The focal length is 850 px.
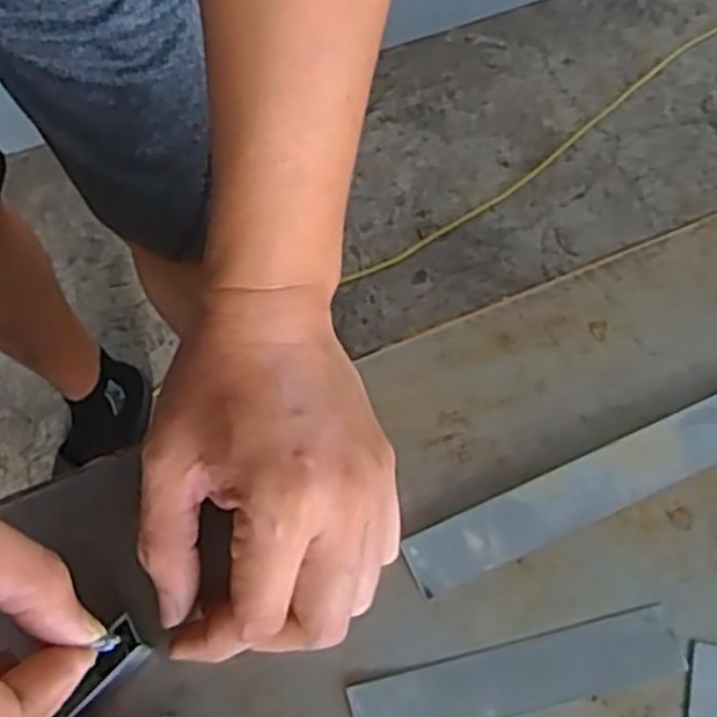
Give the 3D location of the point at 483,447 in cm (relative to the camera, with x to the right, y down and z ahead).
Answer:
(5.3, 3.8, 36.4)

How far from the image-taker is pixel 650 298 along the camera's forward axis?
1.304ft

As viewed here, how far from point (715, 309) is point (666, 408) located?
58mm

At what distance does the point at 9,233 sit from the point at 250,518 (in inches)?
24.72

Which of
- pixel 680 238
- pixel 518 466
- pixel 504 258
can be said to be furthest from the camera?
pixel 504 258

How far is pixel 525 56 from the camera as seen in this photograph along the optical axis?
4.620 feet

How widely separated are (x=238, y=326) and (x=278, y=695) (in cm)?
14.2

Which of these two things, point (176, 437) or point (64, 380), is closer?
point (176, 437)

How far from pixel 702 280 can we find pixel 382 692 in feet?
0.776

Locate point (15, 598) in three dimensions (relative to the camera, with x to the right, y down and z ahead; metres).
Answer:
(-0.107, 0.075, 0.260)

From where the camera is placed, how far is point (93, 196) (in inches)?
26.38

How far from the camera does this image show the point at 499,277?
4.124 feet

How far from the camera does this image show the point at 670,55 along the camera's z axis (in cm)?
141.8

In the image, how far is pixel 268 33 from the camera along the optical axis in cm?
29.4

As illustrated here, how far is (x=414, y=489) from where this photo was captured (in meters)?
0.359

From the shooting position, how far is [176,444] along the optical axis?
0.997ft

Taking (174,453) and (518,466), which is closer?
(174,453)

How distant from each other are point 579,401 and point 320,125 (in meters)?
0.165

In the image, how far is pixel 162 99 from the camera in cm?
58.2

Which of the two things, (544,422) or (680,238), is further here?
(680,238)

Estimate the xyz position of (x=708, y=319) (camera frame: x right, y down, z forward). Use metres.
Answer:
(0.160, -0.018, 0.398)

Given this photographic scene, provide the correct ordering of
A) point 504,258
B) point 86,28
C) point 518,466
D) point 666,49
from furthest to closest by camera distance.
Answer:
1. point 666,49
2. point 504,258
3. point 86,28
4. point 518,466

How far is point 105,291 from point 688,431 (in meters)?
1.002
